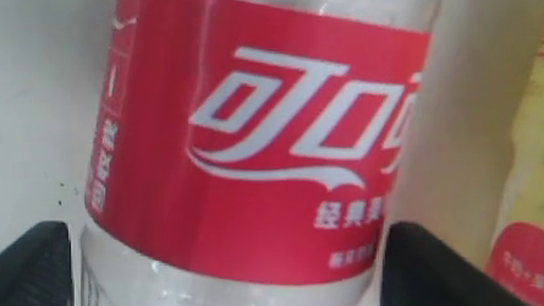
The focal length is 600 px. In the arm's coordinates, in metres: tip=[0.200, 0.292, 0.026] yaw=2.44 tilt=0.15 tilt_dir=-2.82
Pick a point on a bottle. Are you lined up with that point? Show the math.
Bottle: at (193, 170)
Going straight down, the gripper lands at: (214, 175)
Gap right in the picture: about -0.008 m
Gap up in the picture: about 0.026 m
Picture right, in the arm's axes = (cos(yaw), sin(yaw)) = (cos(2.44), sin(2.44)) = (-0.764, 0.645)
Picture up, in the arm's axes = (-sin(yaw), cos(yaw)) = (-0.645, -0.764)
Move = gap right * picture right + gap up * picture up = -0.008 * (-0.764, 0.645) + 0.026 * (-0.645, -0.764) = (-0.011, -0.025) m
New position = tip + move = (0.200, 0.292) + (-0.011, -0.025) = (0.189, 0.267) m
Length of the move = sqrt((-0.011)^2 + (-0.025)^2) = 0.027 m
Lined up (within 0.02 m)? 0.027 >= 0.02, so no
